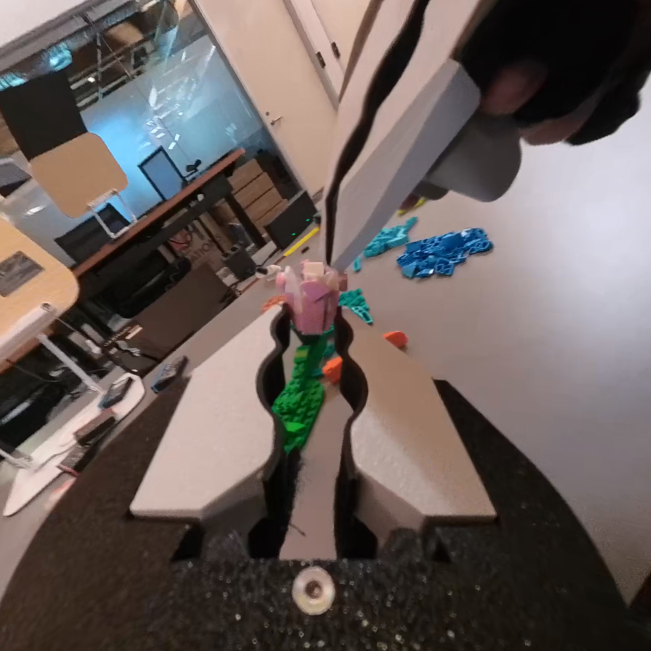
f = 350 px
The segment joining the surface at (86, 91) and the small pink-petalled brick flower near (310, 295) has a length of 4303 millimetres.
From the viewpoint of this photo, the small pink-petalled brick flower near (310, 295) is 126 millimetres away.
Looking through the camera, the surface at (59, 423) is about 607 millimetres away.
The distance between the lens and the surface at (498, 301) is 273 millimetres.
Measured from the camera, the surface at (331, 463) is 233 millimetres away.
